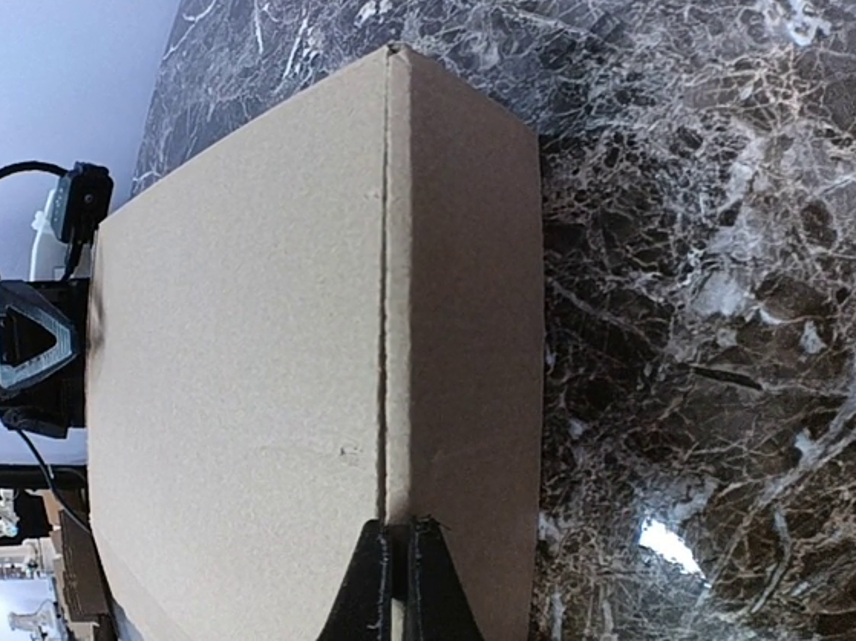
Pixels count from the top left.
Find the offset of the box at pixel (247, 366) from the fingertip point, expressed in the gripper frame.
=> left by 41 mm, up by 8 mm, forward by 48 mm
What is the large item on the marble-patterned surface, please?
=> A cardboard box.
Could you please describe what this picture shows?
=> A closed cardboard box sits on a dark, white-veined marble-look surface, with black gripper fingers at the bottom edge and black equipment with cables at the left.
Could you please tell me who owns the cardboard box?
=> Sorry, the photo can't show that.
